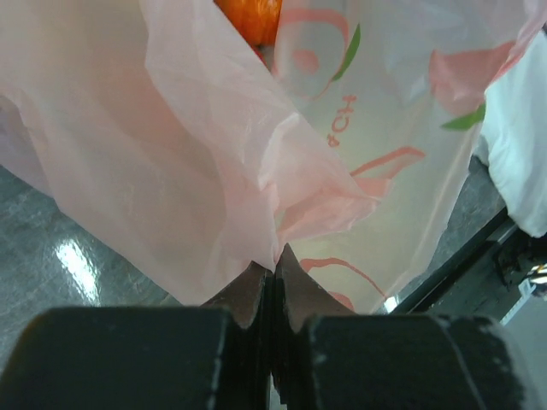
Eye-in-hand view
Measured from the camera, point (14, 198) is 10 inches away.
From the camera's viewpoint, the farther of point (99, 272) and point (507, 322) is point (507, 322).
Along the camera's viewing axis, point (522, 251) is 21 inches out.
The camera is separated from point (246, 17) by 11 inches.
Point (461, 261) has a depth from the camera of 19 inches.
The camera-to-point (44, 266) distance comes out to 10 inches.
